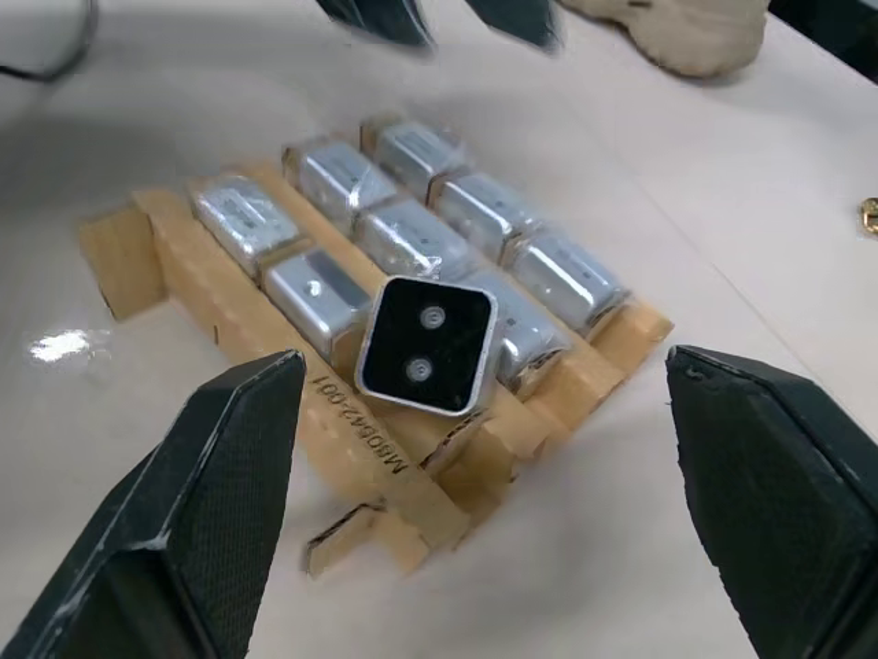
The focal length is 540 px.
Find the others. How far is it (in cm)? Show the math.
Pixel: (424, 343)
Edge pixels: (417, 408), (448, 283)
Size in the image = sqrt((448 - 417)**2 + (408 - 283)**2) = 129 px
Actual size ~ 4.2 cm
Distance from the camera = focal length * actual size / size in the image = 540 * 4.2 / 129 = 17.6 cm
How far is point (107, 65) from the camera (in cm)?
33.8
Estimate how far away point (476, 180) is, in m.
0.247
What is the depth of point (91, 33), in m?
0.357
